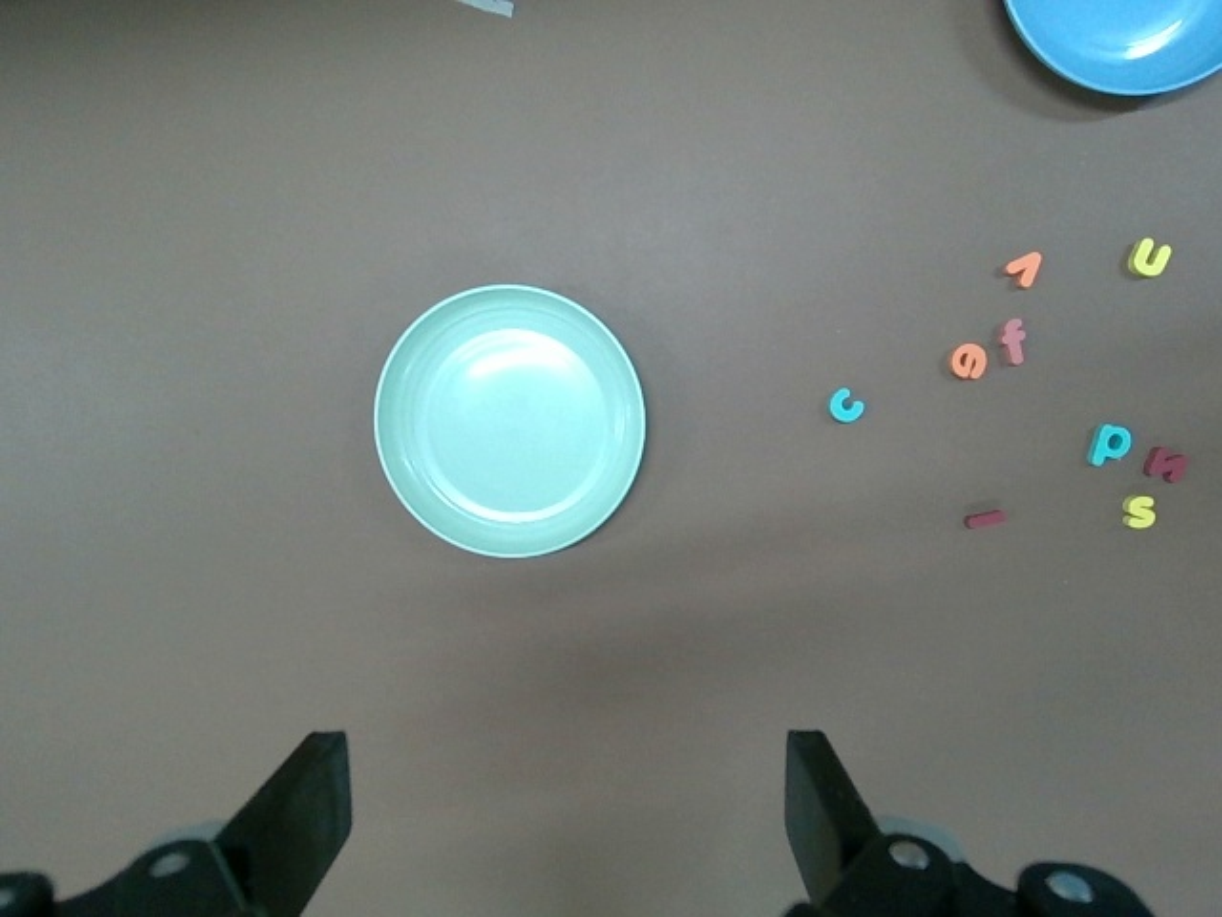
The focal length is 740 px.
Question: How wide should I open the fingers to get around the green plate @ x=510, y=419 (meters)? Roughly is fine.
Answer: 0.20 meters

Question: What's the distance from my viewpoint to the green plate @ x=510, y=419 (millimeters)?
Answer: Its depth is about 554 millimeters.

